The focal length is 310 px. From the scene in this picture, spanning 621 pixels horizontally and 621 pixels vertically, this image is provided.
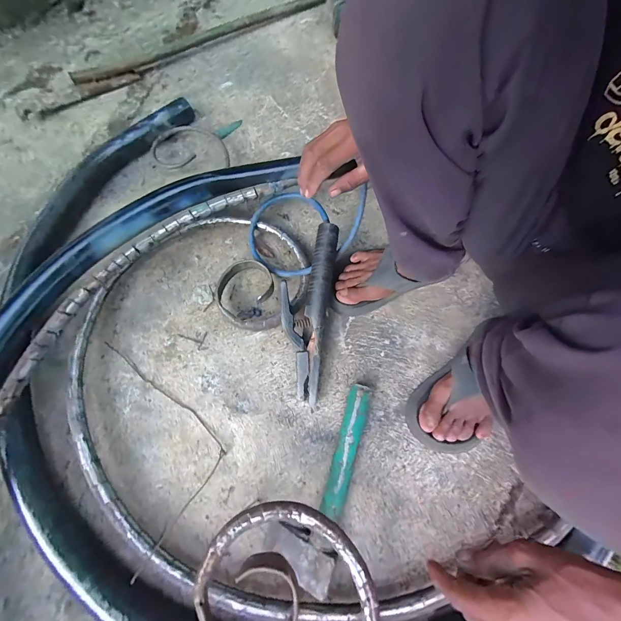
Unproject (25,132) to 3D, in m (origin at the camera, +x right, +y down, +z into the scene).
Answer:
(-0.599, -0.375, 0.645)

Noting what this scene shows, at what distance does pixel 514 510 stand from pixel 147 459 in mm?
535

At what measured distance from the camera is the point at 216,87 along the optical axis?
2.330 feet

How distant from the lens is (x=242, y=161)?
0.641 metres

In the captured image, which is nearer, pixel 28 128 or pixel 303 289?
pixel 303 289

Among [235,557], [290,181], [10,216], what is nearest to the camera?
[235,557]

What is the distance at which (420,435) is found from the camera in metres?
0.451

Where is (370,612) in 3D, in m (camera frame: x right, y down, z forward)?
(0.066, 0.333, 0.339)

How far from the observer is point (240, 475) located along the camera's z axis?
44.3 cm

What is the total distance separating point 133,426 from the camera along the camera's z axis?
461 mm

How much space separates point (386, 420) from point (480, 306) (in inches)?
10.53

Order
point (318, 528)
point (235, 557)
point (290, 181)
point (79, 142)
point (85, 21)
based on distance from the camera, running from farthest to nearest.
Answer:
point (85, 21)
point (79, 142)
point (290, 181)
point (235, 557)
point (318, 528)

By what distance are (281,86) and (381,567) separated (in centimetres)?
94.0

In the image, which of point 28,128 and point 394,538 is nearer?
point 394,538

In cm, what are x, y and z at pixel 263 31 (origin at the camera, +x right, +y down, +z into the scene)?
(-11.8, -70.1, 77.1)

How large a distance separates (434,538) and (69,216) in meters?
0.773

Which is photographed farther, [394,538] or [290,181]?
[290,181]

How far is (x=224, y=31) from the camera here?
76.7cm

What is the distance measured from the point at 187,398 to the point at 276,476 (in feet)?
0.584

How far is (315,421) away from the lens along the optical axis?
0.471 meters

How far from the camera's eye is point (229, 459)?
1.472 ft

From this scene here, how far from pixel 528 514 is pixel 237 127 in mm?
870

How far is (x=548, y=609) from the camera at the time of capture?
22.1 cm
